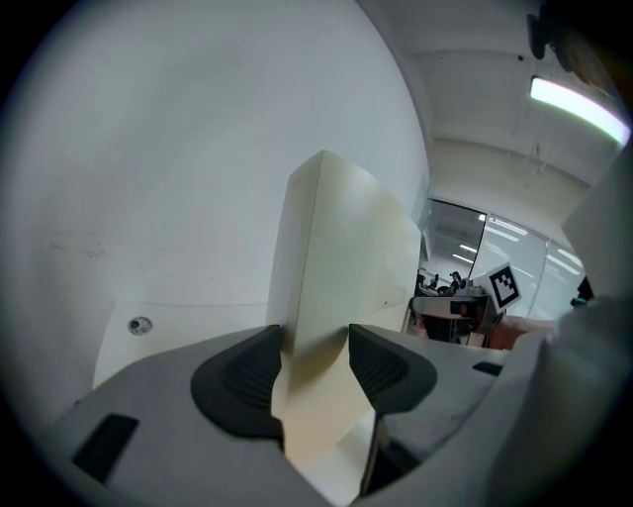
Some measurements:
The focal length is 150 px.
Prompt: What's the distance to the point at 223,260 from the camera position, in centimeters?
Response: Somewhere near 42.5 cm.

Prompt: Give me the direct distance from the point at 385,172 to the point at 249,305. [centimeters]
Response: Roughly 107.3 cm.

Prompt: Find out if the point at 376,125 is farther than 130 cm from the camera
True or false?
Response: false

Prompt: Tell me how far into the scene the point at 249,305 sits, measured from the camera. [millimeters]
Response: I'd say 543 mm.

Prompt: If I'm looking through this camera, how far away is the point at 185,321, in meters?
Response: 0.358 m from the camera.

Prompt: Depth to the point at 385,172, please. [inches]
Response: Close to 34.0 in.

